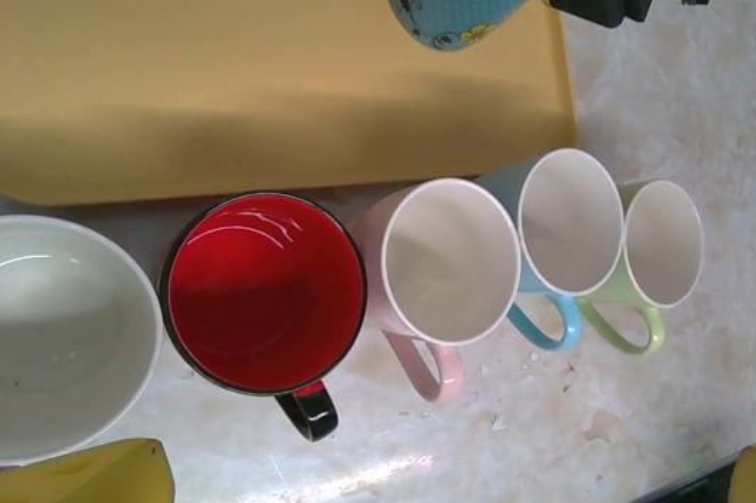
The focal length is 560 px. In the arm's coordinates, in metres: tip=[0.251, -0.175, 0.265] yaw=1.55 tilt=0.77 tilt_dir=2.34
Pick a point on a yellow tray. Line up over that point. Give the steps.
Yellow tray: at (185, 55)
Spot straight below the gripper: (221, 368)
Error right in the picture: about -0.007 m
Error up in the picture: about 0.161 m
Picture right, in the arm's axes = (cos(yaw), sin(yaw)) = (cos(1.55), sin(1.55)) = (0.021, 1.000)
Picture up, in the arm's axes = (-sin(yaw), cos(yaw)) = (-1.000, 0.021)
Move = error right * picture right + error up * picture up = -0.007 * (0.021, 1.000) + 0.161 * (-1.000, 0.021) = (-0.161, -0.004) m
Target = tip + move = (0.251, -0.175) + (-0.161, -0.004) = (0.090, -0.179) m
Length of the move = sqrt((-0.161)^2 + (-0.004)^2) = 0.161 m
Lined up already (within 0.02 m)? 0.161 >= 0.02, so no
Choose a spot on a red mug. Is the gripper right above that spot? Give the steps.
Red mug: at (263, 279)
Spot straight below the gripper: (221, 368)
Error right in the picture: about 0.037 m
Error up in the picture: about 0.041 m
Picture right, in the arm's axes = (cos(yaw), sin(yaw)) = (cos(1.55), sin(1.55)) = (0.021, 1.000)
Picture up, in the arm's axes = (-sin(yaw), cos(yaw)) = (-1.000, 0.021)
Move = error right * picture right + error up * picture up = 0.037 * (0.021, 1.000) + 0.041 * (-1.000, 0.021) = (-0.040, 0.038) m
Target = tip + move = (0.251, -0.175) + (-0.040, 0.038) = (0.211, -0.137) m
Length of the move = sqrt((-0.040)^2 + 0.038^2) = 0.055 m
Lined up (within 0.02 m)? 0.055 >= 0.02, so no
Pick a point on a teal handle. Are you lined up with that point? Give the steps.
Teal handle: at (565, 305)
Spot straight below the gripper: (221, 368)
Error right in the picture: about 0.184 m
Error up in the picture: about 0.027 m
Picture right, in the arm's axes = (cos(yaw), sin(yaw)) = (cos(1.55), sin(1.55)) = (0.021, 1.000)
Picture up, in the arm's axes = (-sin(yaw), cos(yaw)) = (-1.000, 0.021)
Move = error right * picture right + error up * picture up = 0.184 * (0.021, 1.000) + 0.027 * (-1.000, 0.021) = (-0.023, 0.185) m
Target = tip + move = (0.251, -0.175) + (-0.023, 0.185) = (0.228, 0.010) m
Length of the move = sqrt((-0.023)^2 + 0.185^2) = 0.186 m
Lined up (within 0.02 m)? 0.186 >= 0.02, so no
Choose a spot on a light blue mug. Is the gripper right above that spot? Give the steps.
Light blue mug: at (559, 196)
Spot straight below the gripper: (221, 368)
Error right in the picture: about 0.203 m
Error up in the picture: about 0.095 m
Picture right, in the arm's axes = (cos(yaw), sin(yaw)) = (cos(1.55), sin(1.55)) = (0.021, 1.000)
Picture up, in the arm's axes = (-sin(yaw), cos(yaw)) = (-1.000, 0.021)
Move = error right * picture right + error up * picture up = 0.203 * (0.021, 1.000) + 0.095 * (-1.000, 0.021) = (-0.091, 0.205) m
Target = tip + move = (0.251, -0.175) + (-0.091, 0.205) = (0.160, 0.030) m
Length of the move = sqrt((-0.091)^2 + 0.205^2) = 0.224 m
Lined up (within 0.02 m)? 0.224 >= 0.02, so no
